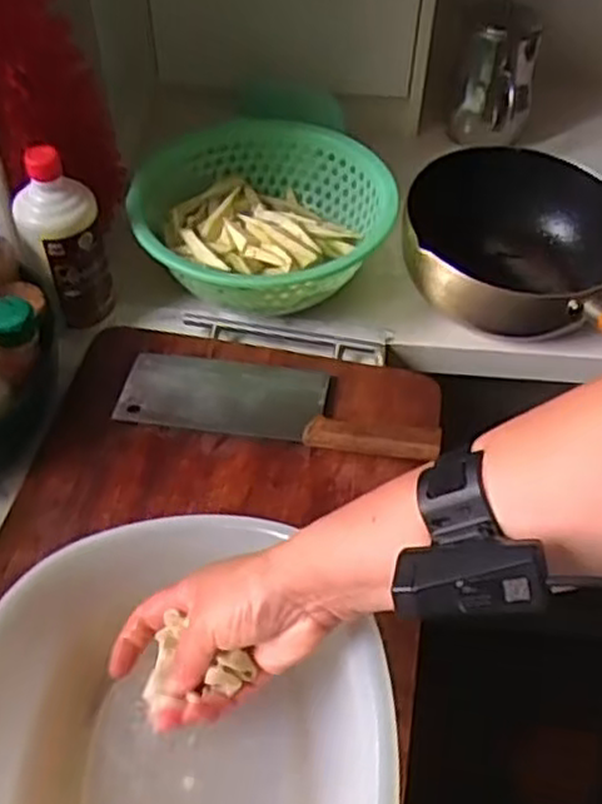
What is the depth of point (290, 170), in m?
0.823
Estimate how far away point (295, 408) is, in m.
0.728
